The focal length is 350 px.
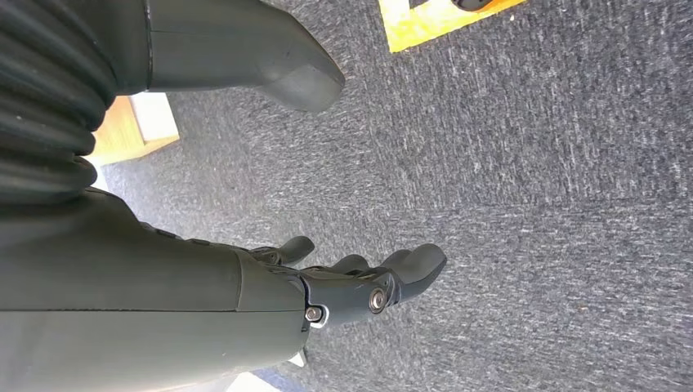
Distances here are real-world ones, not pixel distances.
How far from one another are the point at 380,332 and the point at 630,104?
659mm

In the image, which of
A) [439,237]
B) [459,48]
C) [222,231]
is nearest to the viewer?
[459,48]

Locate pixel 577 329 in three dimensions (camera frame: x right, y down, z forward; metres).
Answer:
(0.356, 0.198, 0.534)

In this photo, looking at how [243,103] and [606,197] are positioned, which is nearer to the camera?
[606,197]

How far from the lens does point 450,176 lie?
0.60 meters

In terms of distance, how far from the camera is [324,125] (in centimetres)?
76.7

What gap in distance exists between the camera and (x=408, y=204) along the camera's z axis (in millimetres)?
679

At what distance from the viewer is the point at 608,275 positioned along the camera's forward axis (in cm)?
48.5

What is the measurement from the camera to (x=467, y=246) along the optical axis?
0.62 meters

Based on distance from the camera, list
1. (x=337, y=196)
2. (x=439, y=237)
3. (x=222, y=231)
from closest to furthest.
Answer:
(x=439, y=237) → (x=337, y=196) → (x=222, y=231)

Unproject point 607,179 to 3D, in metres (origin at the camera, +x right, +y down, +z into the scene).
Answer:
(0.340, -0.028, 0.451)

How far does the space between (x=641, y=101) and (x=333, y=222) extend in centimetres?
60.1

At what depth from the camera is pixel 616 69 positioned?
0.41 metres

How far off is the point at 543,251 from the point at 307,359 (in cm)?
84.2

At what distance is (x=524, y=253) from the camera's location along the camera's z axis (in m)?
0.56

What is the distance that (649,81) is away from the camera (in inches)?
15.60

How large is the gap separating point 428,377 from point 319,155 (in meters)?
0.55

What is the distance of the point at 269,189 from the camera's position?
986 millimetres

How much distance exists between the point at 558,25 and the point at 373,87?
30.4cm

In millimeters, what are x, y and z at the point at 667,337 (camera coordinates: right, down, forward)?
(425, 181, 461)

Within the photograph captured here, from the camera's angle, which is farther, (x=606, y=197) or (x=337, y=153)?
(x=337, y=153)

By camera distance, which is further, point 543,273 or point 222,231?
point 222,231

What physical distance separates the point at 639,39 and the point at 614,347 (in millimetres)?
416
